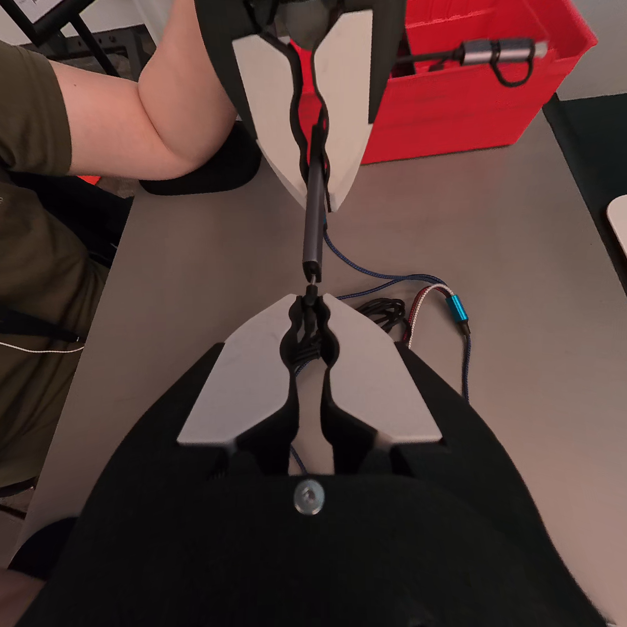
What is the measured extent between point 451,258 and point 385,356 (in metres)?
0.25

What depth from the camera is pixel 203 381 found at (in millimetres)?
80

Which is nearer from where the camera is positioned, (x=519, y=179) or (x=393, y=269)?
(x=393, y=269)

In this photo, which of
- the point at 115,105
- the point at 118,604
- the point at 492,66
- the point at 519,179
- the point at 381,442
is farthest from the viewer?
the point at 519,179

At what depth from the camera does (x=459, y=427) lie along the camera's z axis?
0.07 metres

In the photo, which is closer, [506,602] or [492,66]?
[506,602]

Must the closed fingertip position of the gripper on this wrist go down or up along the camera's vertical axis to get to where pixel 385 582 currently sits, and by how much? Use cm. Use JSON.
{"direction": "down", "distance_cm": 4.8}

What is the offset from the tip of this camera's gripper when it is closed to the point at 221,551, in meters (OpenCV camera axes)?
(-0.014, 0.046, -0.102)

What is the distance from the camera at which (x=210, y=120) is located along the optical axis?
0.30m

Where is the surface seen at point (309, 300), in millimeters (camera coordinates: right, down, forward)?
(-2, -7, 131)

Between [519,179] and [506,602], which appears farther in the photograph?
[519,179]

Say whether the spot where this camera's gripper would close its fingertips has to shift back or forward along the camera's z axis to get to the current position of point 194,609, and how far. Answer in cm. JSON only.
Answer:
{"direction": "back", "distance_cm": 10.7}

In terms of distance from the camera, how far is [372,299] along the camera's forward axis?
0.29 meters

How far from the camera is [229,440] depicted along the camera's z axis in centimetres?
6.4

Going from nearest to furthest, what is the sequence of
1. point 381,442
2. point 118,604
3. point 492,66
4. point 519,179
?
point 118,604, point 381,442, point 492,66, point 519,179

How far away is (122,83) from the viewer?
295 mm

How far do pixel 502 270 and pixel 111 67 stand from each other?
981 millimetres

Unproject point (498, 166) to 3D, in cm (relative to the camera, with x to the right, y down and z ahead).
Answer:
(23.0, -18.3, 32.7)

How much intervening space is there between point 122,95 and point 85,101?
0.04 metres

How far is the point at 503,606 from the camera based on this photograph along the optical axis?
0.04 meters

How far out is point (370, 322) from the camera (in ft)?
0.35

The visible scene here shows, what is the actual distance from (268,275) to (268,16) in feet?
0.72

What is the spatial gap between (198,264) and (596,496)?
1.434 ft

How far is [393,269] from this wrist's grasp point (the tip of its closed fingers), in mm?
181

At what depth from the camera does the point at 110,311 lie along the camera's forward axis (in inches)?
12.79

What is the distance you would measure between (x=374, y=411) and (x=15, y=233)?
421mm

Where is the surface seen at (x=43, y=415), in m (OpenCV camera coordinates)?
(-0.324, 0.122, 0.315)
